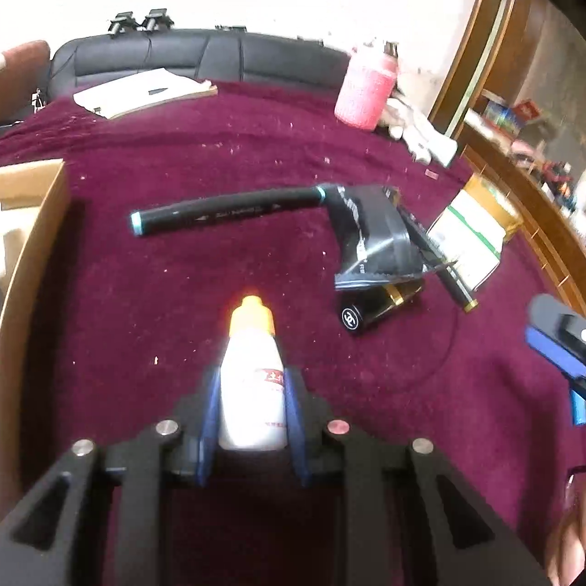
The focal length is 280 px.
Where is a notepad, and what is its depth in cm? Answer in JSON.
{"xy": [143, 90], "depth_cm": 32.7}
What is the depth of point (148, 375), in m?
0.123
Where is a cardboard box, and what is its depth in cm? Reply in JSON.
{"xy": [24, 284], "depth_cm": 10.8}
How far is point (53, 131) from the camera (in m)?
0.243
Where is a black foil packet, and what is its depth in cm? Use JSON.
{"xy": [377, 239], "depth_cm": 13.7}
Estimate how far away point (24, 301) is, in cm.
10.8
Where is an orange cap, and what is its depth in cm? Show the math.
Pixel: (252, 320)
Edges: (231, 315), (272, 315)
Apparent span = 272 - 231 = 41 px
True span ≈ 1.8 cm
Depth = focal length · true span / apparent span = 280 · 1.8 / 41 = 12.3 cm
